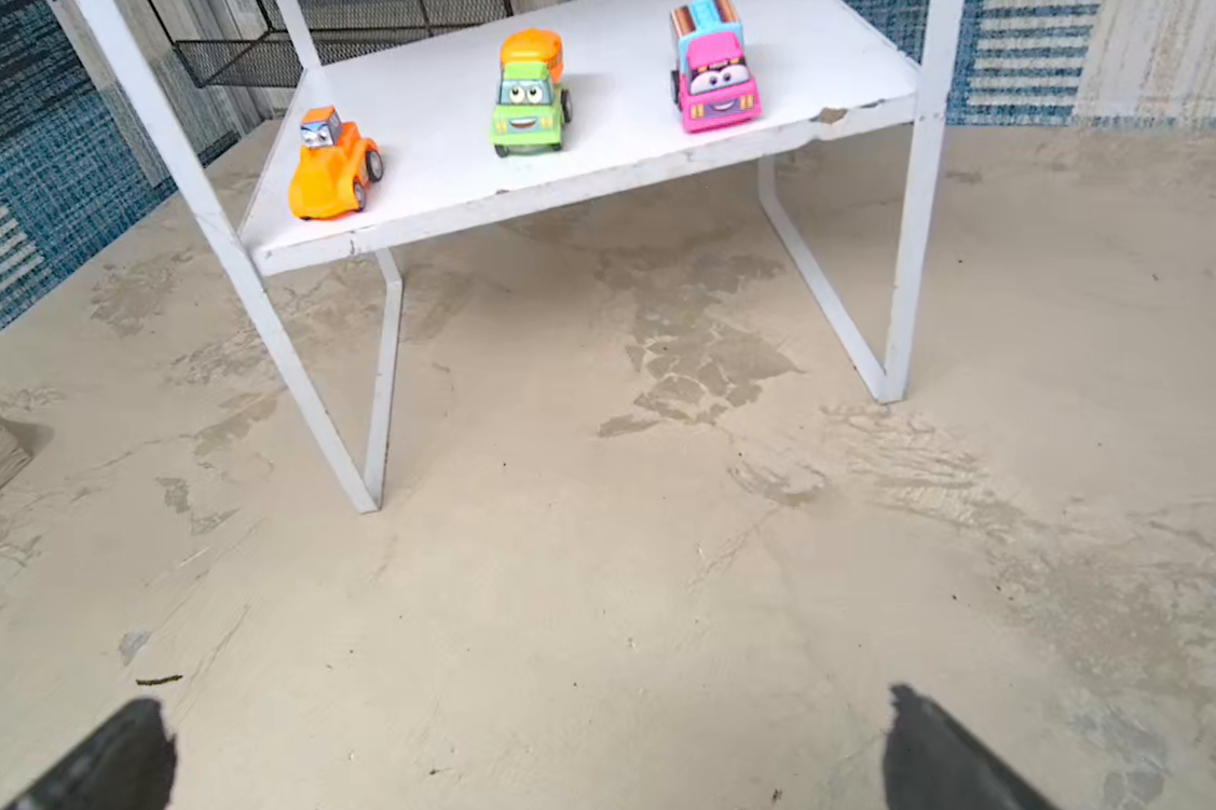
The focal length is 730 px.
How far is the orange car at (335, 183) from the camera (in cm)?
30.9
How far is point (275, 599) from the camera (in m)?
0.379
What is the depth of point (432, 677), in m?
0.330
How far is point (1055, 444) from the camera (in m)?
0.346
